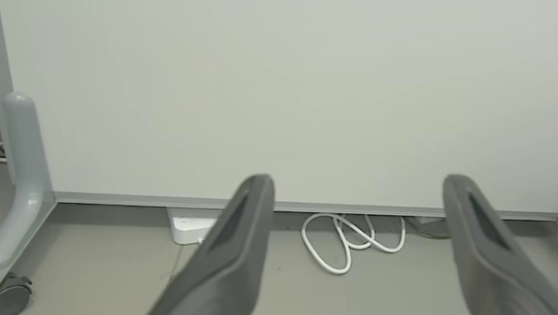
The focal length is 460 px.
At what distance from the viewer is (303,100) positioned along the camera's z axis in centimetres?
69.5

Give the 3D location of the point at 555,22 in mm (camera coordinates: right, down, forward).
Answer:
(411, -204, 617)

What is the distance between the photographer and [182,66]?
673 mm

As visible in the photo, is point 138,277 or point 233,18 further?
point 138,277

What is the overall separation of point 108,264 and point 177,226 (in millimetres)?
114

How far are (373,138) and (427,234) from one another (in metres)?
0.262

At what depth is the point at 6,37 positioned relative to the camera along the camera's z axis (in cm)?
66.0

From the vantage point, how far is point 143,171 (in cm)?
76.4

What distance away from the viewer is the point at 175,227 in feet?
2.645

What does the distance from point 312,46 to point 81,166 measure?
398mm

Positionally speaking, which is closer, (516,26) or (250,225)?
(250,225)

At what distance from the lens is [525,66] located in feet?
2.150

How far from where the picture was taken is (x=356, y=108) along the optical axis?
701mm

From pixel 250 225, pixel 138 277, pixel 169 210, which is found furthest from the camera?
pixel 169 210

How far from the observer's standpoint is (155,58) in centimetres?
66.8

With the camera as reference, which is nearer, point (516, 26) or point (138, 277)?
point (516, 26)

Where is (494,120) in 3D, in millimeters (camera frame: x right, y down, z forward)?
(353, -63, 706)

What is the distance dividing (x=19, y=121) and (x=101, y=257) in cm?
23.2

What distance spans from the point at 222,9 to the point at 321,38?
0.136 m

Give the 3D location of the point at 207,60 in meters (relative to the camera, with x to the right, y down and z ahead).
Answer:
(-0.097, -0.136, 0.667)

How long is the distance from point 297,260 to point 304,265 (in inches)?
0.71

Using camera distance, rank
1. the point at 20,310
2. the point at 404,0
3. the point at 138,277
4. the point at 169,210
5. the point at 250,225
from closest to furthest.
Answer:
the point at 250,225 → the point at 404,0 → the point at 20,310 → the point at 138,277 → the point at 169,210

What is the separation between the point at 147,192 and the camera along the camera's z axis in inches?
30.95
